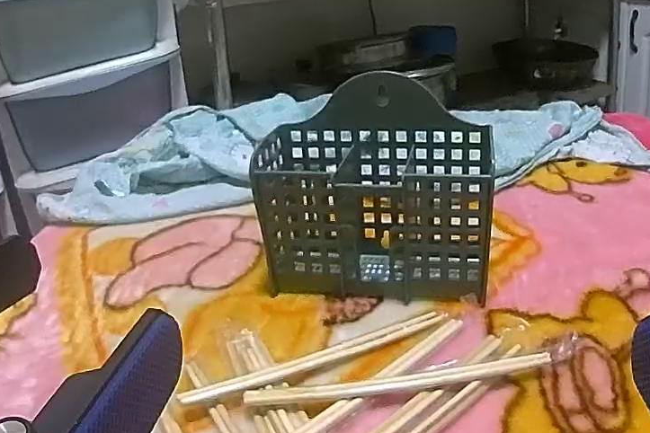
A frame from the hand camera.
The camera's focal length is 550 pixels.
- chopsticks (x, y): [342, 410]
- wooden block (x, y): Wooden block not found
